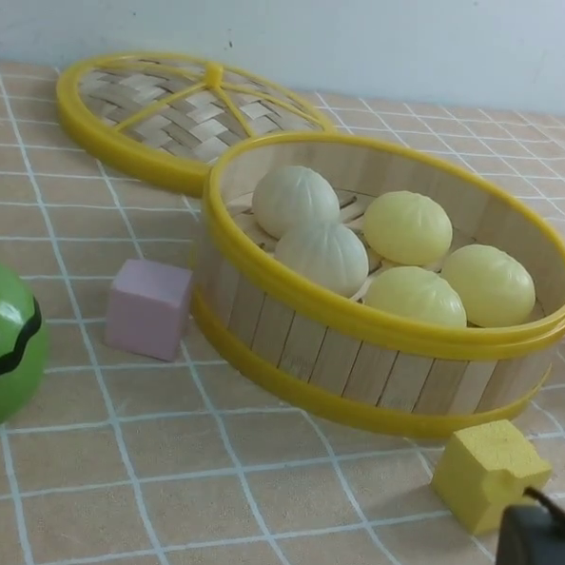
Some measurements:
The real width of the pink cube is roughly 39 millimeters.
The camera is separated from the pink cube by 423 millimeters.
